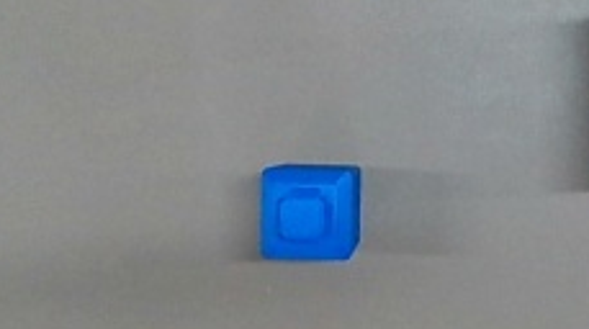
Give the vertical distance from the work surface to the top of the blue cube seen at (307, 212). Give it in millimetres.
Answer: Approximately 55 mm.
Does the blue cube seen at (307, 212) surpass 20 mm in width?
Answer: Yep.
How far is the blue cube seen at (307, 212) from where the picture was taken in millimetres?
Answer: Approximately 514 mm.
